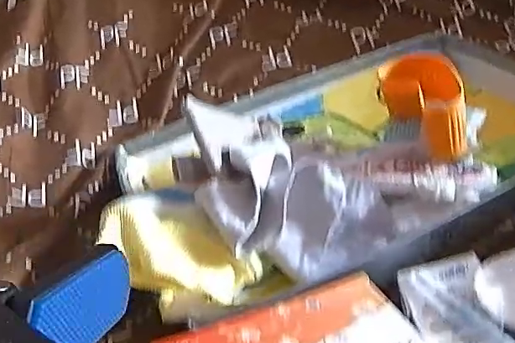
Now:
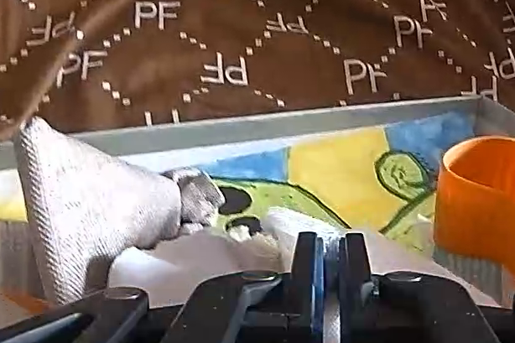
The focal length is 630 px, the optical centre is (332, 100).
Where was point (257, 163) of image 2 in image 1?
[304, 107]
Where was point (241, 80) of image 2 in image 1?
[287, 62]
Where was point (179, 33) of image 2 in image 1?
[242, 43]
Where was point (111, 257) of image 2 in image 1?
[231, 146]
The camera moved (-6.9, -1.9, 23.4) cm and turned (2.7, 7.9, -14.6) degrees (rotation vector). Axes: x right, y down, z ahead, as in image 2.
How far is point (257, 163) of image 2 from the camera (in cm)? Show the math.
Same point in image 1: (304, 107)
Lens distortion: small
Corrected for the turn = (304, 107) rotated by (-2.7, -7.9, 14.6) degrees = (212, 118)
Parallax in x = 212 - 257 = -45 px
Pixels from centre = 212 - 332 = -120 px
Depth = (focal length * move right - pixels from centre * move ahead) / parallax = (630 * (-6.9) - (-120) * 23.4) / (-45) = (-4347 - (-2808)) / (-45) = -1539 / (-45) = 34.2 cm
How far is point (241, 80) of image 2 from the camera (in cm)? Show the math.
Same point in image 1: (287, 62)
Lens distortion: small
Corrected for the turn = (287, 62) rotated by (-2.7, -7.9, 14.6) degrees = (207, 70)
Parallax in x = 207 - 241 = -34 px
Pixels from centre = 207 - 332 = -125 px
Depth = (focal length * move right - pixels from centre * move ahead) / parallax = (630 * (-6.9) - (-125) * 23.4) / (-34) = (-4347 - (-2925)) / (-34) = -1422 / (-34) = 41.8 cm
